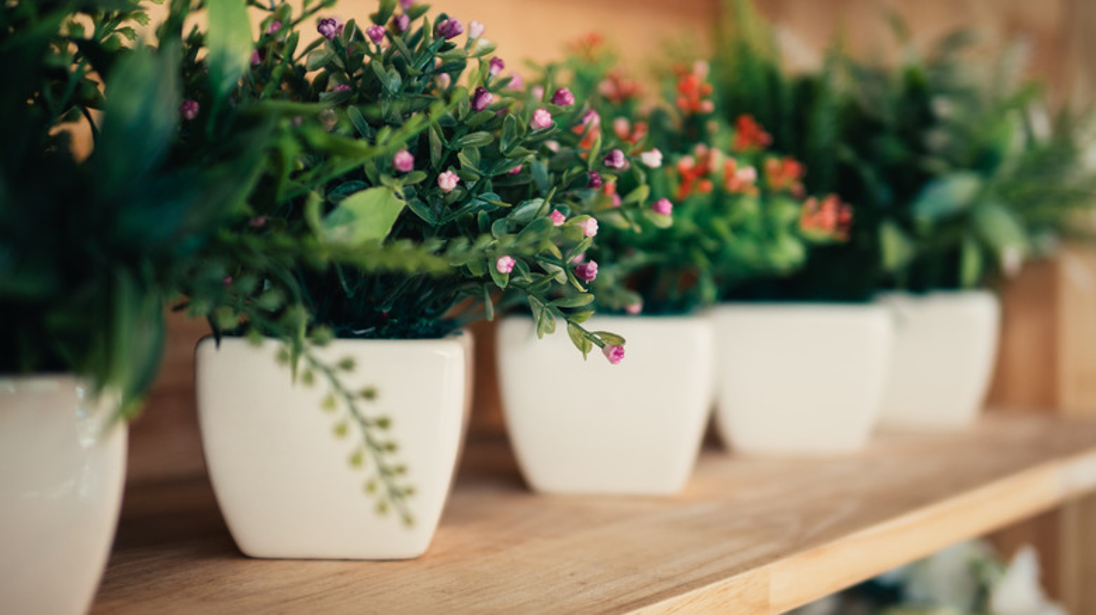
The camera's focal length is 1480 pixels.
distance from camera to the green leaf located at 363,216 = 44 cm
nearest pick (the glossy white planter located at 312,461, the potted plant located at 628,302) = the glossy white planter
required jaw opening for the glossy white planter located at 312,461 = 9 cm
the potted plant located at 628,302 length estimate = 18 cm
